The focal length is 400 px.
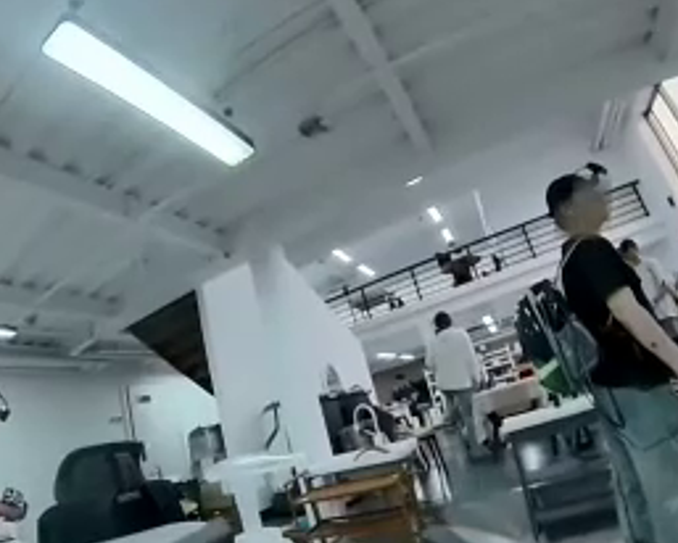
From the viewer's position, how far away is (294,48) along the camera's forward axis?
2105mm

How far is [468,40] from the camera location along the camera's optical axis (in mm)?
2332

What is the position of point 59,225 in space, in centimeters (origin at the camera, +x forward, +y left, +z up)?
(276.2, 219.0, 42.8)

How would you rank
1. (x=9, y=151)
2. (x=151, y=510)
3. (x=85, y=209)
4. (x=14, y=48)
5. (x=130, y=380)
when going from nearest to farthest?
(x=151, y=510)
(x=14, y=48)
(x=9, y=151)
(x=85, y=209)
(x=130, y=380)

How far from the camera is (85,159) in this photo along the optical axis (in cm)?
230.7

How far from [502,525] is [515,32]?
10.561 feet

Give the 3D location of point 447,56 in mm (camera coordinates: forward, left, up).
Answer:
(2432, -690, 1390)

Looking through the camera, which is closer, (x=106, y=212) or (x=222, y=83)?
(x=222, y=83)

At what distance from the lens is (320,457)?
2810 millimetres

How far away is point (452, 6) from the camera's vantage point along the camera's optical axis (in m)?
2.071

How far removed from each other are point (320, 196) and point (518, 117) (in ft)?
5.418

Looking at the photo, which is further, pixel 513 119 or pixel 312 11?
pixel 513 119

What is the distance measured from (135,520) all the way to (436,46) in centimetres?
256.2

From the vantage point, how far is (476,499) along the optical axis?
2419mm

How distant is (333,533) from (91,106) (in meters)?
2.835

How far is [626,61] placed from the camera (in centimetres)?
254.7

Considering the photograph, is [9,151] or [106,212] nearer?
[9,151]

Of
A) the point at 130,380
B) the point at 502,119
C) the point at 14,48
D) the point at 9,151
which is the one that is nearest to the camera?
the point at 14,48

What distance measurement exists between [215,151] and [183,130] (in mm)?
248

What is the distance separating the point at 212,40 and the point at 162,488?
206.4 centimetres

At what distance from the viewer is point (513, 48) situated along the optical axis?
96.33 inches

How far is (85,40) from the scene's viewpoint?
4.355 feet

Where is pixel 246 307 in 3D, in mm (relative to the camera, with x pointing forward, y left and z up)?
(4085, 967, -363)
